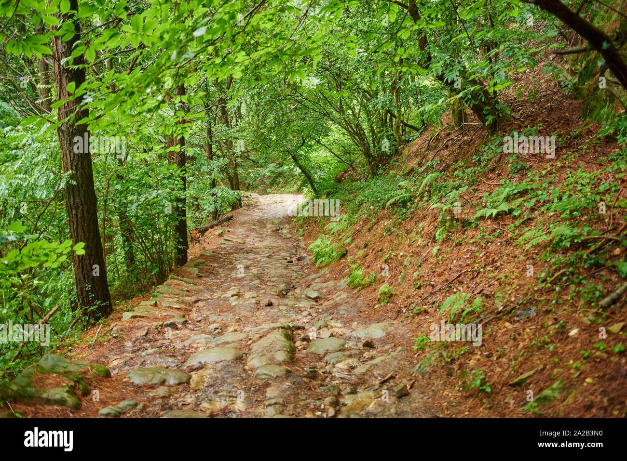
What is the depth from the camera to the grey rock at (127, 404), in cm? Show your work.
Edge pixels: (117, 408), (136, 401)
Real size parallel to the image plane ≈ 20.1 cm
Apparent size = sqrt((136 - 117)^2 + (408 - 401)^2) = 20 px
Focal length ≈ 360 px
Distance = focal length * real size / apparent size = 360 * 20.1 / 20 = 361.8 cm
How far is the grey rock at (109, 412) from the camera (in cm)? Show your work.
Edge pixels: (98, 411), (121, 411)
Real size parallel to the image plane ≈ 21.2 cm
Apparent size = 121 - 98 = 23 px
Distance = focal length * real size / apparent size = 360 * 21.2 / 23 = 331.8 cm
